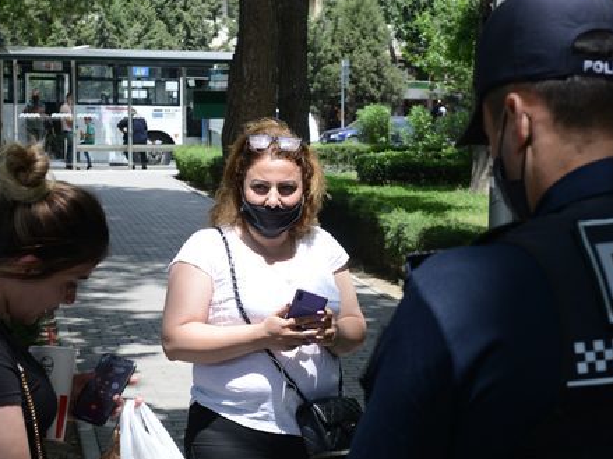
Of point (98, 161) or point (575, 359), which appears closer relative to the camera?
point (575, 359)

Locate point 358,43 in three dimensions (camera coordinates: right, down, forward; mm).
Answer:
(2428, -8730, 58632)

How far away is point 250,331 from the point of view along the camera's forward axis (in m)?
3.66

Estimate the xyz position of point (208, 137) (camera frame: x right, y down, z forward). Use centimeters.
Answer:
(-269, -254, 3435)

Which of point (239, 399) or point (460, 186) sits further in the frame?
point (460, 186)

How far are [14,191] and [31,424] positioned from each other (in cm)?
49

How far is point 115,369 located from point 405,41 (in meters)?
62.6

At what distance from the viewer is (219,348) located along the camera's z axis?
3.68m

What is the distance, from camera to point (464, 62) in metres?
26.9

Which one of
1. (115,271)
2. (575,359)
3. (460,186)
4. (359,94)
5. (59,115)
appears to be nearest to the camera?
(575,359)

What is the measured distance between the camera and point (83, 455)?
7.13m

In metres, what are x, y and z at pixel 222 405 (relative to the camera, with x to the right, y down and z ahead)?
(-0.25, 0.53, 3.74)

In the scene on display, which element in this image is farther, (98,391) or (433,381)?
(98,391)

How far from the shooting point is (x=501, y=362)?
5.38 ft

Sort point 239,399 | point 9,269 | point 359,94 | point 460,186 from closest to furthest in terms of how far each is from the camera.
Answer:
point 9,269 < point 239,399 < point 460,186 < point 359,94

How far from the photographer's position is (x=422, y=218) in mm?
13297

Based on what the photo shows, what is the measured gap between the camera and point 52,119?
98.1 ft

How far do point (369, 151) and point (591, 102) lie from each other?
29.8 meters

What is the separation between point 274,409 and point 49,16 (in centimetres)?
3868

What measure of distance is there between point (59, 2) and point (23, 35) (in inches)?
365

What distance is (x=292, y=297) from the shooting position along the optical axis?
3.81 meters

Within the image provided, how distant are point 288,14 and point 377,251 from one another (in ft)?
11.0

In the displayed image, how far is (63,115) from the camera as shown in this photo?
30.0 metres
